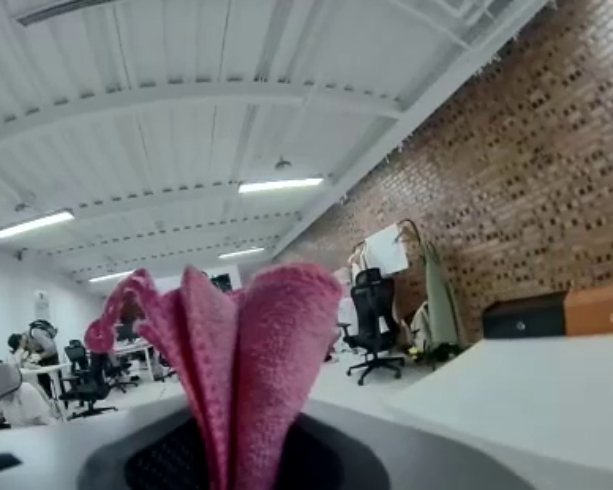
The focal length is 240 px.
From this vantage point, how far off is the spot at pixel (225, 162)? 2.840 meters.
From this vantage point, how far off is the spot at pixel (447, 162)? 2.350 meters.
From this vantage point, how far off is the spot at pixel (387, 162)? 3.036 meters.
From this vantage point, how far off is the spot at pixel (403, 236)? 2.471 meters.
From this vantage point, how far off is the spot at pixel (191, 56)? 1.428 meters.
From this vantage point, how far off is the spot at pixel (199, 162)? 2.653 meters.
